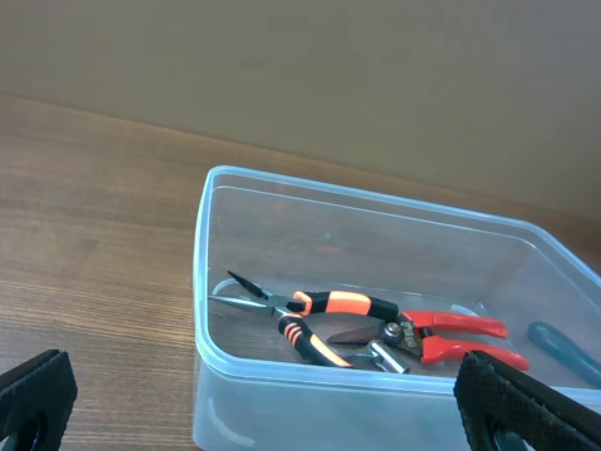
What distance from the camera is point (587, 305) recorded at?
1.099ft

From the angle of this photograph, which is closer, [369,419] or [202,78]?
[369,419]

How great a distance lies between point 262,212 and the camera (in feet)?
1.076

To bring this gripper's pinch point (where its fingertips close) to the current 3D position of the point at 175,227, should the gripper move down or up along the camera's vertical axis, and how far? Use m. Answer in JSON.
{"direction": "up", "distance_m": 0.032}

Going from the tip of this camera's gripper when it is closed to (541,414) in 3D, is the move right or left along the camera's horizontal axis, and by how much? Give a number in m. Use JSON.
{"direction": "right", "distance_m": 0.048}

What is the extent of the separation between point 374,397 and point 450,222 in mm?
213

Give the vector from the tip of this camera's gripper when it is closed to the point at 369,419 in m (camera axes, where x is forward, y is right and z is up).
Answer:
(0.119, 0.044, -0.067)

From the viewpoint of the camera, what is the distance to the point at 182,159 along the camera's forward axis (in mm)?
507

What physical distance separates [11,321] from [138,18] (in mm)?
392

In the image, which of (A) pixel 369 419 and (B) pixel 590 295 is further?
(B) pixel 590 295

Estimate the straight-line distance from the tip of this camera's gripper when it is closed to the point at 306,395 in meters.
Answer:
0.105

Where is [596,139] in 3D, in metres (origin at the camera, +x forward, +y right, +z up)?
(0.680, 0.470, 0.137)

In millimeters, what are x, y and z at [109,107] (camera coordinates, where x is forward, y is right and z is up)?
(540, -264, 163)

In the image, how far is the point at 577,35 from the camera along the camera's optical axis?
22.71 inches

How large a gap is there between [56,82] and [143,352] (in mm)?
426

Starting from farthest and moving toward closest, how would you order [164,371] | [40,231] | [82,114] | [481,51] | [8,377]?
[481,51] > [82,114] > [40,231] > [164,371] > [8,377]

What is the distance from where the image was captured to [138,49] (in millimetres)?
505

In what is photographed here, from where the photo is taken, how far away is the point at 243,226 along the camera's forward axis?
13.05 inches

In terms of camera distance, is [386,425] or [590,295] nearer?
[386,425]

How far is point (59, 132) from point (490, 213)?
626mm

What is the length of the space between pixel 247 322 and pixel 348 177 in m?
0.344

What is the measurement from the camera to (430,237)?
37.3 centimetres

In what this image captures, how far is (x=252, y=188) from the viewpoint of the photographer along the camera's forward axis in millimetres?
313

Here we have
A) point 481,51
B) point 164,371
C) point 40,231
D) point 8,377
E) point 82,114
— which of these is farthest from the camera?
point 481,51

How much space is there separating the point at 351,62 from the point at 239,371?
484 mm

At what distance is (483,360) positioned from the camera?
0.089 meters

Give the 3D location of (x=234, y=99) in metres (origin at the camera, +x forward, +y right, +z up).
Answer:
(0.560, -0.092, 0.175)
